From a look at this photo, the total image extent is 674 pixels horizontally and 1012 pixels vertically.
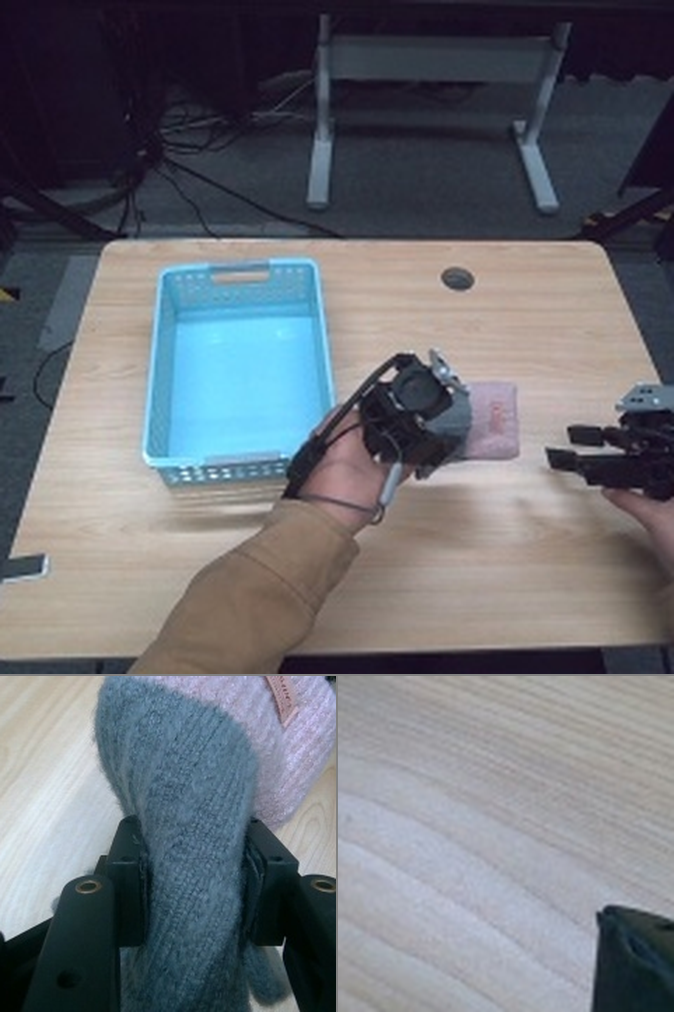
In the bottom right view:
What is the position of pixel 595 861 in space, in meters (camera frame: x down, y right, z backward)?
(0.005, 0.020, -0.175)

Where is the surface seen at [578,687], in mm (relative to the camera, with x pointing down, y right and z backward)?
(-43, 19, -207)

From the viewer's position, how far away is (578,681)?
8.21 inches

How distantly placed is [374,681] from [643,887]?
10.2cm

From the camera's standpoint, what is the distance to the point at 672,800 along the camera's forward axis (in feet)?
0.60

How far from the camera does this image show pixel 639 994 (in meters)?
0.09

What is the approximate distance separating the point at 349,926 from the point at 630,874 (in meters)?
0.07

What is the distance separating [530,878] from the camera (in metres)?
0.17

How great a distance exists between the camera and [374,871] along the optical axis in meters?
0.17

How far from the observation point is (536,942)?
0.535ft

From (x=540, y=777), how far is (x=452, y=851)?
0.03m

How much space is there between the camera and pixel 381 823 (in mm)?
184

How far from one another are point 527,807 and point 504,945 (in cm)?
4.0

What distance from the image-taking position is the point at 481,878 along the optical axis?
17.3cm

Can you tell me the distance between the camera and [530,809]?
0.18 metres

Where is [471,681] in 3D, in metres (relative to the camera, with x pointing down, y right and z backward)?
(-0.047, -0.011, -0.211)

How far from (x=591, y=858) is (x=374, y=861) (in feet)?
0.17
